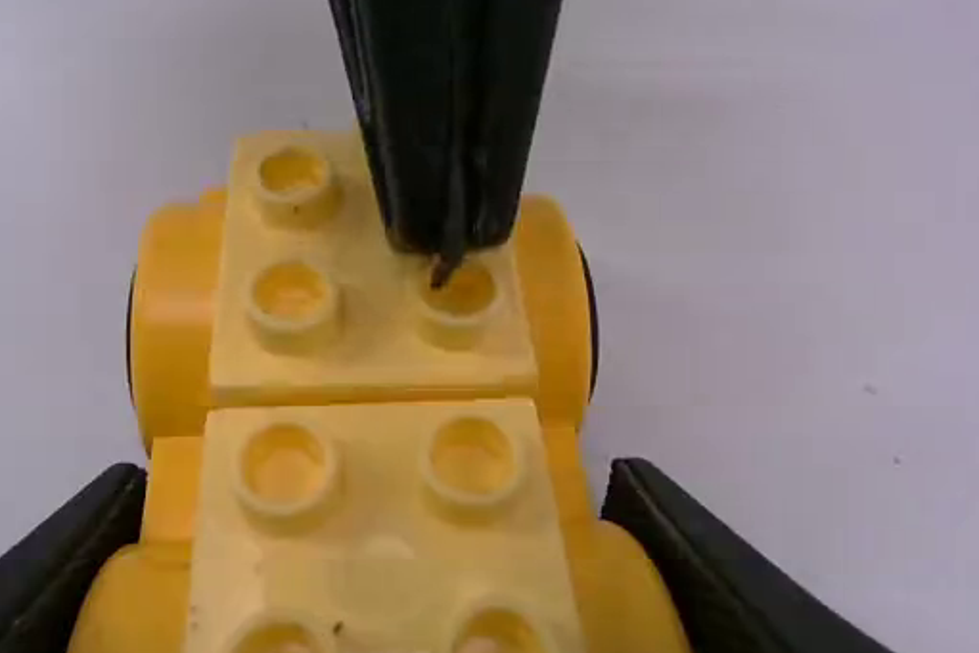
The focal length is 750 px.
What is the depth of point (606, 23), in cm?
18.3
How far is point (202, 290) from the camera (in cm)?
8.6
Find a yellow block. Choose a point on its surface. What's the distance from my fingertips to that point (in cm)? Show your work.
Where the fingertips would meet: at (391, 506), depth ≈ 9.5 cm
Yellow block: at (380, 539), depth ≈ 6.4 cm
Ahead = object depth - fingertip depth = 6.4 - 9.5 = -3.1 cm
Right of the fingertips ≈ -0.1 cm
Down from the fingertips ≈ -0.9 cm
Distance = √(ahead² + right² + down²) = √((-3.1)² + (-0.1)² + (-0.9)²) = 3.2 cm
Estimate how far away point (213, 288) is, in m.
0.086
